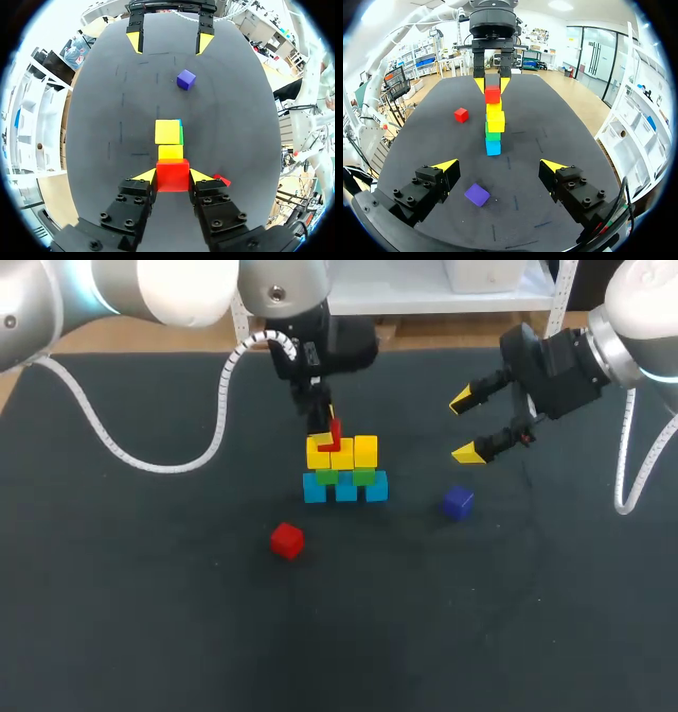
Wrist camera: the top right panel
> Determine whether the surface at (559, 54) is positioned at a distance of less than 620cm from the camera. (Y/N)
Y
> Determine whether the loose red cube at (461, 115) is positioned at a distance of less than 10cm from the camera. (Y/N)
N
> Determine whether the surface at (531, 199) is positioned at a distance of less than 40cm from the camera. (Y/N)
Y
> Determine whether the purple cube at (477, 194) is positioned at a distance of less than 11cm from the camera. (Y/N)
N
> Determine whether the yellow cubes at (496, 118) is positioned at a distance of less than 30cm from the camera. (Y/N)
Y
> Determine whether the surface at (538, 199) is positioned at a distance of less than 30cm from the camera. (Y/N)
Y
